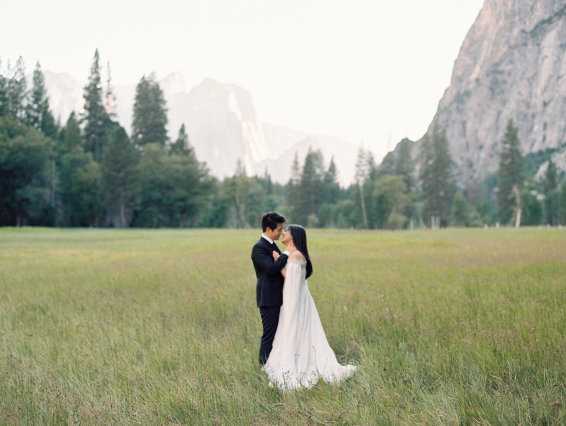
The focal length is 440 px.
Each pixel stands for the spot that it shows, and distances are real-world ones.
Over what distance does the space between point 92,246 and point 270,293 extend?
26.5 m

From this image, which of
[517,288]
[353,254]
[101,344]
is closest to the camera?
[101,344]

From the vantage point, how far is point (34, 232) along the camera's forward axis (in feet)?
160

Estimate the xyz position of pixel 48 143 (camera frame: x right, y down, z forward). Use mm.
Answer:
(-34157, -10093, 63750)

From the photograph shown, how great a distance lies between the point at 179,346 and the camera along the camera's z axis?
569 cm

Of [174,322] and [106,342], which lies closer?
[106,342]

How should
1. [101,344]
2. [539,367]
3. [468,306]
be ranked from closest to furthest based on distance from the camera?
1. [539,367]
2. [101,344]
3. [468,306]

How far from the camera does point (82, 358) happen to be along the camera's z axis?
17.9 feet

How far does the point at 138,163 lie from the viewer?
241 ft

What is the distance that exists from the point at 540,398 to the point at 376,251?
17.6 meters

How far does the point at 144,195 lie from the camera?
7319cm

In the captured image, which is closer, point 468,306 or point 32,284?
point 468,306

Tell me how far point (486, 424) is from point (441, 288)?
6.37 metres

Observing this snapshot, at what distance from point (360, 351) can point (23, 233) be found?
49962 mm

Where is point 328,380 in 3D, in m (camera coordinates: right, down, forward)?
(0.48, 1.78, 4.66)

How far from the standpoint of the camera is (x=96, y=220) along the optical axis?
70812mm

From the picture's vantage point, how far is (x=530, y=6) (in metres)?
43.5

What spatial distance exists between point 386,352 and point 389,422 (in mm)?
1922

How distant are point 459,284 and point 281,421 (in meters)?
7.28

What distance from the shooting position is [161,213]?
75.7 meters

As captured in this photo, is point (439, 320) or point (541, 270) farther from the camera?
point (541, 270)

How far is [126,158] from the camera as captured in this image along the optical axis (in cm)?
6962

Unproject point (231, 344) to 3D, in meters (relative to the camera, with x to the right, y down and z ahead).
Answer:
(-0.70, 1.77, 5.91)
